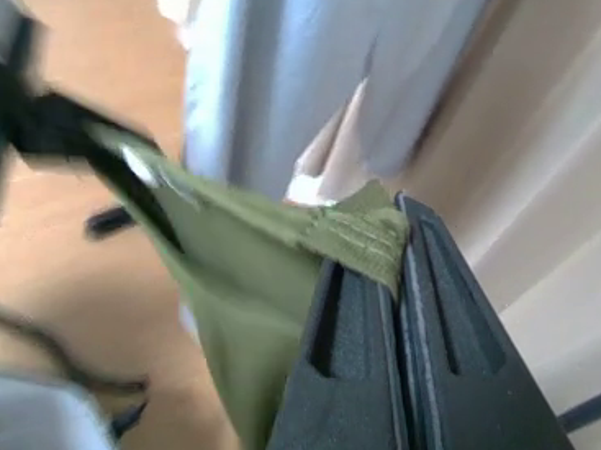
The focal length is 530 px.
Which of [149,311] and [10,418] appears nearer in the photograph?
[10,418]

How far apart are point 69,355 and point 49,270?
156 mm

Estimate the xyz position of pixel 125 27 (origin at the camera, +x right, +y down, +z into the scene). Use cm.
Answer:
(-38.2, -43.6, 121.4)

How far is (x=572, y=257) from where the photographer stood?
0.692m

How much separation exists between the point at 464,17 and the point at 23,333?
799 millimetres

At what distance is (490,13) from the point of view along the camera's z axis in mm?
628

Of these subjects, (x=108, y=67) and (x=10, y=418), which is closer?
(x=10, y=418)

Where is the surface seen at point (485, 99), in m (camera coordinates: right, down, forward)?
(0.245, -0.166, 0.685)

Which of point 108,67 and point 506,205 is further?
point 108,67

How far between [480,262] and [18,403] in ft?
2.127

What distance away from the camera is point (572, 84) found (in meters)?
0.588

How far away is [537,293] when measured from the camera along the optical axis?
76.2 cm

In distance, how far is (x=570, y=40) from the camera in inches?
22.32

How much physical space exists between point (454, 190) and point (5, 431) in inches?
25.63

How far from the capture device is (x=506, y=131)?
0.683 meters

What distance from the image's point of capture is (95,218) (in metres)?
0.985

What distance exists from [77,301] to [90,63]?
20.42 inches

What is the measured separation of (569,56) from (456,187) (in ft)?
0.861

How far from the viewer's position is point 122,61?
1.159m

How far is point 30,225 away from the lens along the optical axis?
0.971m

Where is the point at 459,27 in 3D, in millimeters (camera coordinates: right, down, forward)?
(203, -252, 665)
